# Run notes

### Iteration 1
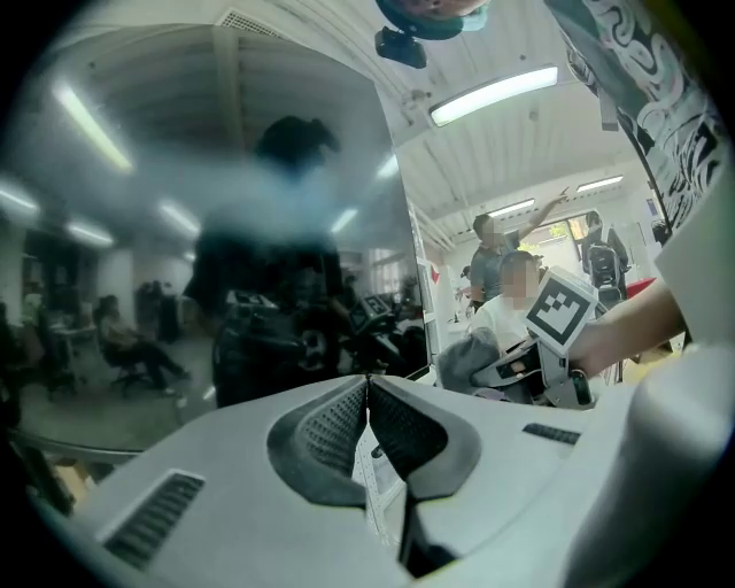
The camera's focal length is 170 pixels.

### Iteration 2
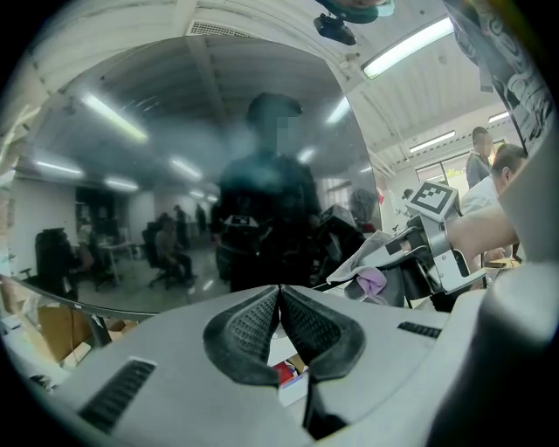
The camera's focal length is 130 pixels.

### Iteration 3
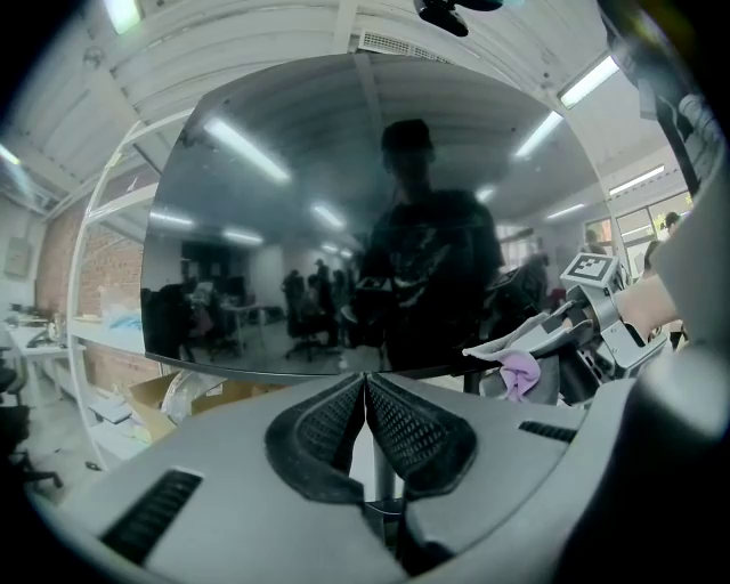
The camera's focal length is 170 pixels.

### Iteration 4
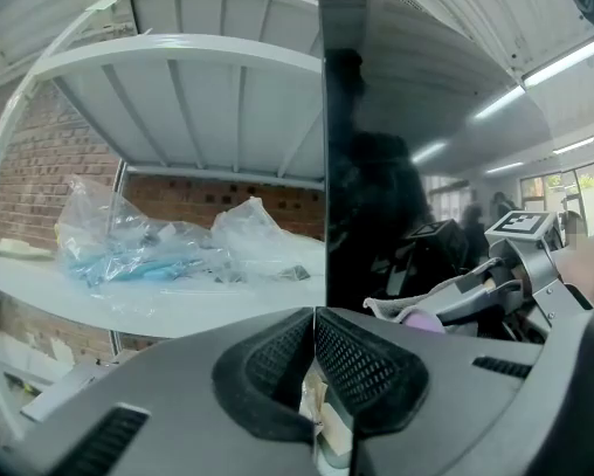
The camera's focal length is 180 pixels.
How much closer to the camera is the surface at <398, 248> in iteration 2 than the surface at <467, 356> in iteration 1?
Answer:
7 centimetres
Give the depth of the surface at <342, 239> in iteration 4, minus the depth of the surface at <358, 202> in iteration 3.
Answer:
-4 centimetres
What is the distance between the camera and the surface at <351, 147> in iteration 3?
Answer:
22 centimetres
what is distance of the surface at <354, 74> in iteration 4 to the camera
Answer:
16 centimetres
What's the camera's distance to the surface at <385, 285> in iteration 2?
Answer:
17 centimetres
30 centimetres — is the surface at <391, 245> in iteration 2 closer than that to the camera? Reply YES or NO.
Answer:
YES
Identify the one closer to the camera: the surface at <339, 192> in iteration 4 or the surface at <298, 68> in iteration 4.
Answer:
The surface at <339, 192> in iteration 4
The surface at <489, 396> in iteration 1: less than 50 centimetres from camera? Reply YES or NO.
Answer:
YES
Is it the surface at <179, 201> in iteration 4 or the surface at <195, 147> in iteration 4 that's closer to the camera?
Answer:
The surface at <195, 147> in iteration 4
